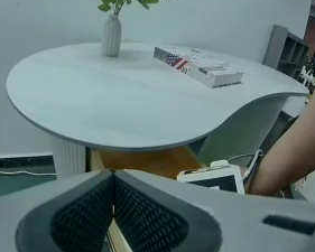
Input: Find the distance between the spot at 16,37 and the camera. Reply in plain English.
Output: The estimated depth of the spot at 16,37 from the camera is 43 cm.
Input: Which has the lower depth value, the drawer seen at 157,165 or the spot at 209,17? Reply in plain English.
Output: Of the drawer seen at 157,165 and the spot at 209,17, nearest the camera position is the drawer seen at 157,165.
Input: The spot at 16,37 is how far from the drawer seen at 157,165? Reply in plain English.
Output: The spot at 16,37 lies at a distance from the drawer seen at 157,165 of about 68 cm.
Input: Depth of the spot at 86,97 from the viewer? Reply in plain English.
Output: The spot at 86,97 has a depth from the camera of 26 cm.
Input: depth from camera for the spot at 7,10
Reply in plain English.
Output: The camera is separated from the spot at 7,10 by 35 cm.
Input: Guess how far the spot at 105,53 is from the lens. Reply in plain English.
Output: The distance from the camera to the spot at 105,53 comes out to 46 cm.
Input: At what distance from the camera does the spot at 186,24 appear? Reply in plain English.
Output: From the viewpoint of this photo, the spot at 186,24 is 79 cm away.
